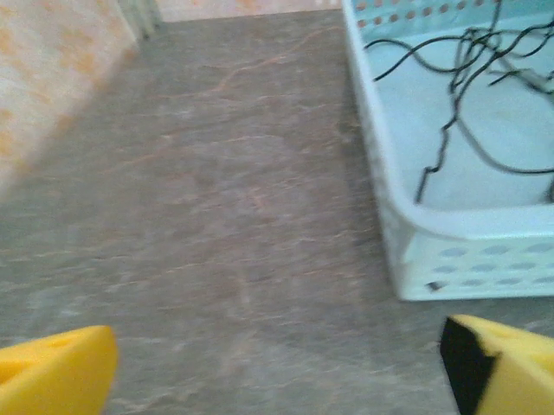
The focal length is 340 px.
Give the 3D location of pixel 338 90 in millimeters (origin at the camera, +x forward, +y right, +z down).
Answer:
(298, 58, -104)

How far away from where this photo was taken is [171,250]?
221 millimetres

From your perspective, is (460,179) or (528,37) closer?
(460,179)

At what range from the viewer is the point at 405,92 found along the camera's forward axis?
0.275 metres

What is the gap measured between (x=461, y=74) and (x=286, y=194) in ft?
0.593

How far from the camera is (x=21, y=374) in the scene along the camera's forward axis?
66mm

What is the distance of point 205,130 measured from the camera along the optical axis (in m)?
0.295

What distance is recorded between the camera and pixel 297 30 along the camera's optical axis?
38.4 cm

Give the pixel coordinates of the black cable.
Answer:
[456, 104]

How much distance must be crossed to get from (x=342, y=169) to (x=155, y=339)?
0.524 feet

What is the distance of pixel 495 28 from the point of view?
0.304 m

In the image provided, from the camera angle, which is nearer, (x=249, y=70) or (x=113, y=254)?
(x=113, y=254)

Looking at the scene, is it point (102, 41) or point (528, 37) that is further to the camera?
point (102, 41)

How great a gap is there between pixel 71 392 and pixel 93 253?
173 mm

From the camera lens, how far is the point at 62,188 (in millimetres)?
280

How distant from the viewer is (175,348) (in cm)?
18.0

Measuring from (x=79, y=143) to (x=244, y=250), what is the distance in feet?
0.705

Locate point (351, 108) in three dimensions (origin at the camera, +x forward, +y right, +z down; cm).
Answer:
(27.9, 6.5, -8.2)
